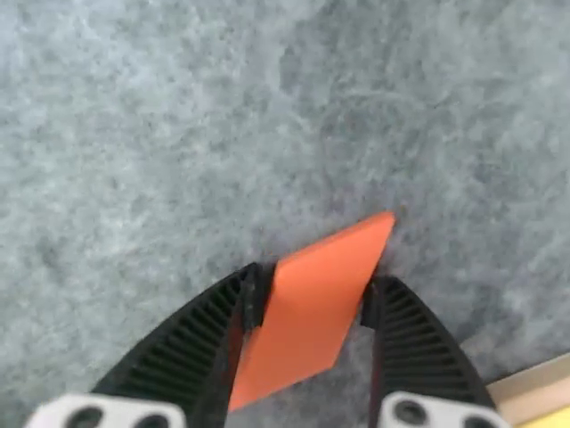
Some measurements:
viewer distance to point <289, 402>: 134 mm
lens-to-point <264, 84> distance: 112 mm
direct distance point <546, 292>–point <182, 18>: 136 mm
